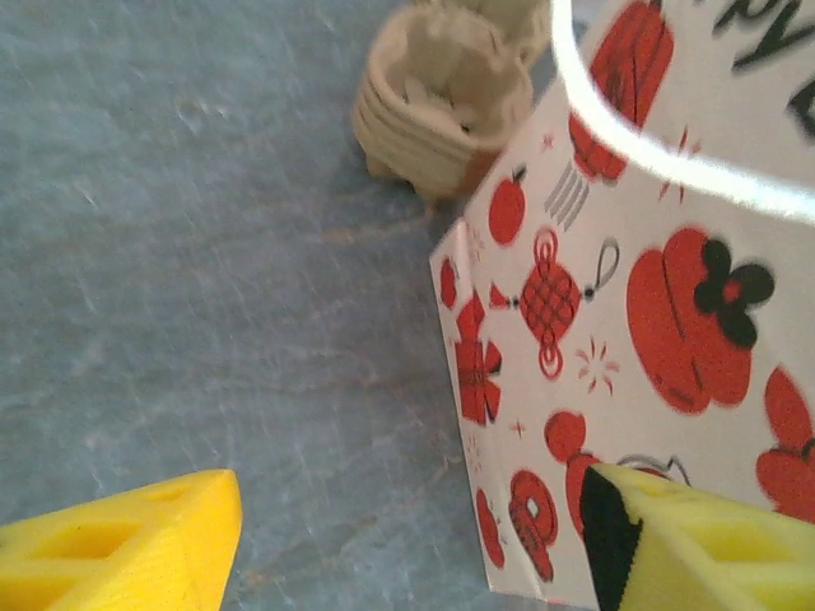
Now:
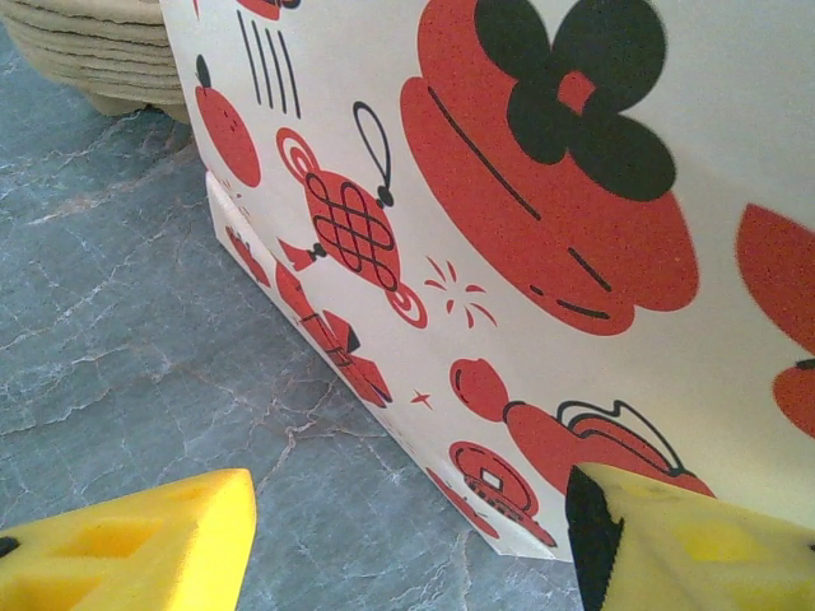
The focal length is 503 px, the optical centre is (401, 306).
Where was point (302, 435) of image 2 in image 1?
[453, 465]
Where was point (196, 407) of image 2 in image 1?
[387, 416]
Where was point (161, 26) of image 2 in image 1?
[469, 151]
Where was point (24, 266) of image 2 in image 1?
[296, 269]
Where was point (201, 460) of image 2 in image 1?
[382, 456]
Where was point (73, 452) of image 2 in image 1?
[300, 417]
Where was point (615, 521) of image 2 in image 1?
on the gripper
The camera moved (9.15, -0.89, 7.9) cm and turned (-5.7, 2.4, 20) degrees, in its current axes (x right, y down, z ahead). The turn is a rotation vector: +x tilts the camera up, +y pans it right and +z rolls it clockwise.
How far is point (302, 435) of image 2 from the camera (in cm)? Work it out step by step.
In image 1: (453, 465)
Lens distortion: small
With the camera's turn undone = (453, 465) rotated by (5.7, -2.4, -20) degrees = (472, 389)
Disparity in x = 472 − 302 = 170 px
Pixels from centre = 472 − 401 = 71 px
Depth = (focal length × move right − pixels from centre × move ahead) ÷ disparity = (503 × 9.15 − 71 × 7.9) ÷ 170 = (4602.45 − 560.9) ÷ 170 = 4041.55 ÷ 170 = 23.8 cm
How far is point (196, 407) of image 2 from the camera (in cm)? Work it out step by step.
In image 1: (387, 416)
Lens distortion: small
With the camera's turn undone = (387, 416) rotated by (5.7, -2.4, -20) degrees = (396, 367)
Disparity in x = 396 − 196 = 200 px
Pixels from centre = 396 − 401 = -5 px
Depth = (focal length × move right − pixels from centre × move ahead) ÷ disparity = (503 × 9.15 − (-5) × 7.9) ÷ 200 = (4602.45 − (-39.5)) ÷ 200 = 4641.95 ÷ 200 = 23.2 cm
